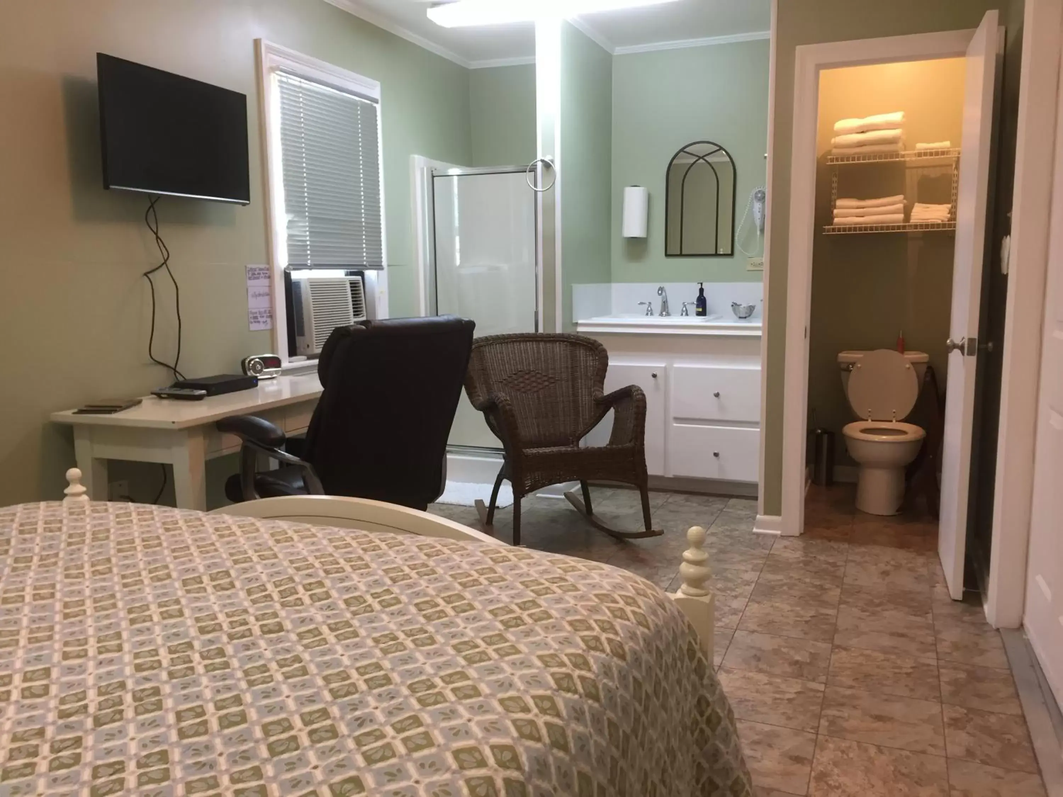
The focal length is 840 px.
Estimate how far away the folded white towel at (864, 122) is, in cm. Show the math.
Edge pixels: (833, 129), (904, 118)
Physical span: about 33.6 cm
Span in pixels = sqrt((904 - 833)^2 + (129 - 118)^2) = 72 px
Distance from the camera = focal length * physical span / span in pixels = 840 * 33.6 / 72 = 392.0 cm
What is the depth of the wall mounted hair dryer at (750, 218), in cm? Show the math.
Edge pixels: (755, 188), (749, 258)
Physical span: about 39.3 cm
Span in pixels = sqrt((755 - 749)^2 + (258 - 188)^2) = 70 px
Distance from the camera = focal length * physical span / span in pixels = 840 * 39.3 / 70 = 471.6 cm
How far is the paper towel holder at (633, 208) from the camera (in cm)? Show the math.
Edge pixels: (636, 185), (634, 238)
Physical span: about 30.4 cm
Span in pixels = sqrt((636 - 634)^2 + (238 - 185)^2) = 53 px
Distance from the camera = focal length * physical span / span in pixels = 840 * 30.4 / 53 = 481.8 cm
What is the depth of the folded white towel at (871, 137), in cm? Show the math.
Edge pixels: (831, 142), (902, 135)
Physical span: about 33.4 cm
Span in pixels = sqrt((902 - 831)^2 + (142 - 135)^2) = 71 px
Distance from the camera = focal length * physical span / span in pixels = 840 * 33.4 / 71 = 395.2 cm
